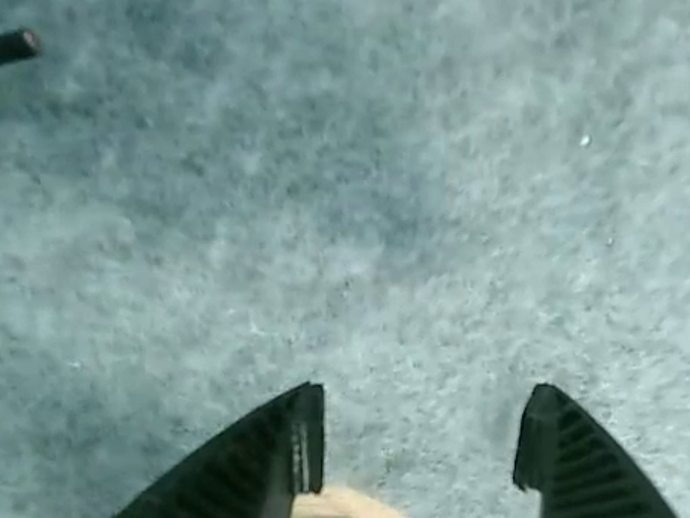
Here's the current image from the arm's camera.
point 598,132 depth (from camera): 12.8 cm.
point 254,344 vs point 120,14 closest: Point 120,14.
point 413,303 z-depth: 14.9 cm.
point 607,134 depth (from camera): 12.8 cm.
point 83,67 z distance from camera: 13.3 cm.
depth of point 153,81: 13.2 cm.
